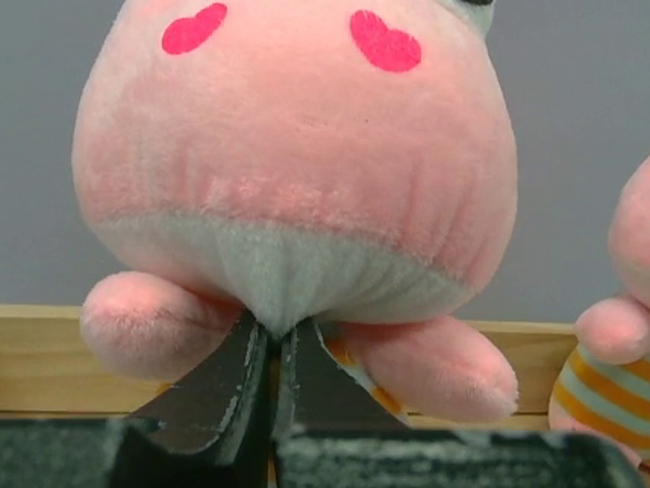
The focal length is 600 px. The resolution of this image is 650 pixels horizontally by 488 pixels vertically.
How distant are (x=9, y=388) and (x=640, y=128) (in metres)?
0.418

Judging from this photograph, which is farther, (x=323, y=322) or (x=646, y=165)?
(x=646, y=165)

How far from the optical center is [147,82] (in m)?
0.115

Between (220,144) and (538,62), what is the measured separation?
33.1 centimetres

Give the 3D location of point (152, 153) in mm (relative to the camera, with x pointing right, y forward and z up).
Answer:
(-33, 114, 17)

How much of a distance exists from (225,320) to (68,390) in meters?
0.186

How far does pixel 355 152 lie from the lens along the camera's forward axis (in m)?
0.111

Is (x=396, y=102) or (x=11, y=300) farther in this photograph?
(x=11, y=300)

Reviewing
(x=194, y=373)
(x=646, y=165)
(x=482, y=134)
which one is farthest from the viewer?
(x=646, y=165)

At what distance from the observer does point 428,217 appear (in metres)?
0.118

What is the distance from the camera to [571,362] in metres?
0.311

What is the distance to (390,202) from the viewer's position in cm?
11.4

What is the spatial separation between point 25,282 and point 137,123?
30.2 cm

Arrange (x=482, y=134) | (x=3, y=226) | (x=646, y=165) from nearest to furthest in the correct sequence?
(x=482, y=134), (x=646, y=165), (x=3, y=226)

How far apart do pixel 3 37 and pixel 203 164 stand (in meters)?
0.283

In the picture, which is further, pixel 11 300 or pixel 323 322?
pixel 11 300

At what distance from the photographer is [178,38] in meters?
0.115

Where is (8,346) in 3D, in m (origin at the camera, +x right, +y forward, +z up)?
(-0.145, 0.266, -0.047)

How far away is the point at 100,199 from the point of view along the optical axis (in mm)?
123

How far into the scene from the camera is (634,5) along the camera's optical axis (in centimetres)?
38.1

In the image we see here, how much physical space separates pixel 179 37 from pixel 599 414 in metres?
0.265

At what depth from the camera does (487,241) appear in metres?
0.130

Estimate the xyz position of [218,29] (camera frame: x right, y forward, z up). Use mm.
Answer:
(-20, 114, 41)
